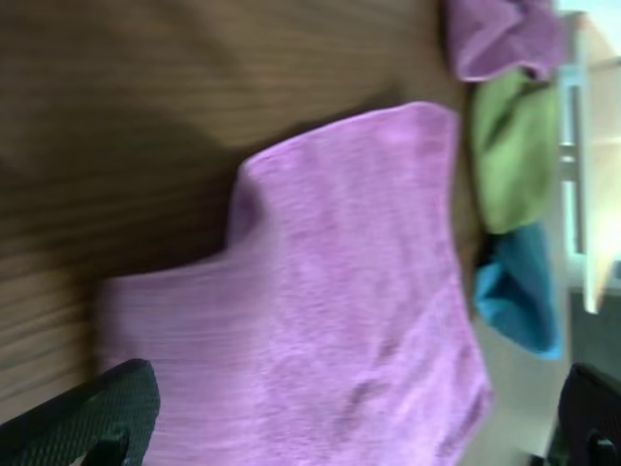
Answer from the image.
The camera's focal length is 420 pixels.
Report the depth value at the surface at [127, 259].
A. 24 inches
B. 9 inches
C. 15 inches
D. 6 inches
D
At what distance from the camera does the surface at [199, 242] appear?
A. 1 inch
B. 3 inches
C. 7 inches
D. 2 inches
C
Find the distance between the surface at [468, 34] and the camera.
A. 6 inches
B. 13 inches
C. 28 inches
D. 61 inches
B
